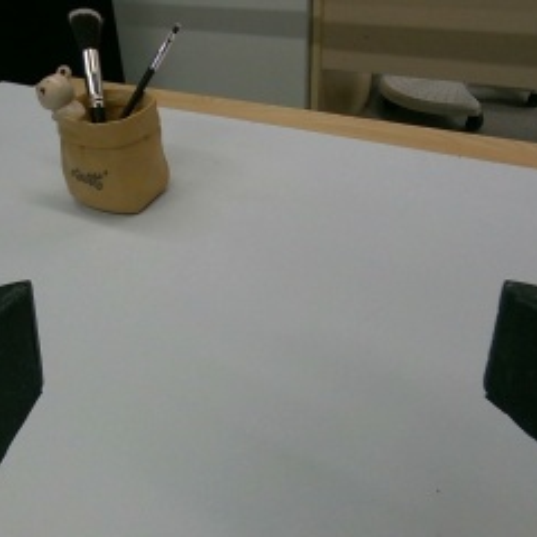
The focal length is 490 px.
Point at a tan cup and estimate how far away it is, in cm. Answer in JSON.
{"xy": [115, 168], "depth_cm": 35.9}
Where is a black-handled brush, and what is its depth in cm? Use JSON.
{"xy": [88, 39], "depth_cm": 36.8}
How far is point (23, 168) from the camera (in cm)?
46.6
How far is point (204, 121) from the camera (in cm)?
51.7
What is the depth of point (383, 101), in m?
2.022
